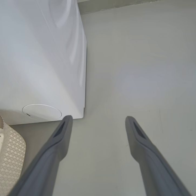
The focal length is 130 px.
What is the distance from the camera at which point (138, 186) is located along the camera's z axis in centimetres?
31.6

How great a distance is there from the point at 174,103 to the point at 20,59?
1.386 feet

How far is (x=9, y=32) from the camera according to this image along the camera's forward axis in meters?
0.177

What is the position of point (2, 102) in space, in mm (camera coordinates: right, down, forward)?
(-241, 11, 327)

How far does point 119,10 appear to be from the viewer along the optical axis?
771 mm

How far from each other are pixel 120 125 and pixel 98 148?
9.3 centimetres

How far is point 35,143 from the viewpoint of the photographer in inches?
16.67

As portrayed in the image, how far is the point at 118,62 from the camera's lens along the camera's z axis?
1.799 feet

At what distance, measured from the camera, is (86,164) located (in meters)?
0.365

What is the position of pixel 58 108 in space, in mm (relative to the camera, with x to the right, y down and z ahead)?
(-107, 29, 365)

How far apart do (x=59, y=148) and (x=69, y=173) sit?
342mm

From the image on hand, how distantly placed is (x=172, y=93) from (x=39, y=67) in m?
0.400

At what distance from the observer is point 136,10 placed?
0.736 metres

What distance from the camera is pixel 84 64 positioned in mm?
520

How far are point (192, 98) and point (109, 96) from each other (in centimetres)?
25.8

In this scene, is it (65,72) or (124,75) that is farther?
(124,75)

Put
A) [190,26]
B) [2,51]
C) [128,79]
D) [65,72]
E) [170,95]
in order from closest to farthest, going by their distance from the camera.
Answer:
[2,51]
[65,72]
[170,95]
[128,79]
[190,26]

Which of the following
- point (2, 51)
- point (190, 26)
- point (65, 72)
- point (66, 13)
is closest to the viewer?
point (2, 51)

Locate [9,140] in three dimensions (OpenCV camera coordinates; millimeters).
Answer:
(-228, 110, 334)

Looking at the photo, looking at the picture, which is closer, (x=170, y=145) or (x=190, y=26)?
(x=170, y=145)

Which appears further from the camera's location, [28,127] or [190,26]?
[190,26]

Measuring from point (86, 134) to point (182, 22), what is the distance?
0.670 metres

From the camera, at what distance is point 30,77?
0.255 meters
